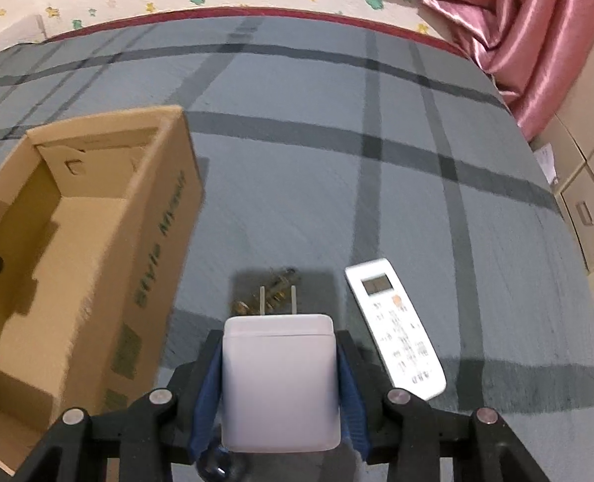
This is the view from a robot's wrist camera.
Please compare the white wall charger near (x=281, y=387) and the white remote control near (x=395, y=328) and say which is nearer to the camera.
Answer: The white wall charger
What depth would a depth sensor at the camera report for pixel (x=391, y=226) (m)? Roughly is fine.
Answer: About 0.32 m
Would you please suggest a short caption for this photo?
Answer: Gripper holding a charger above a bed
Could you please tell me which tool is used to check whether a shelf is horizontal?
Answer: A spirit level
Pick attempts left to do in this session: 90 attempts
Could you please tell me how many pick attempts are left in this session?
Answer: There are 90 pick attempts left in this session.
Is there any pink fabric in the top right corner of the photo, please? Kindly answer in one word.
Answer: Yes
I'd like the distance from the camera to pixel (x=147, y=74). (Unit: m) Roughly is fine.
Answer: About 0.51 m
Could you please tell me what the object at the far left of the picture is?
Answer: It is an open cardboard box.
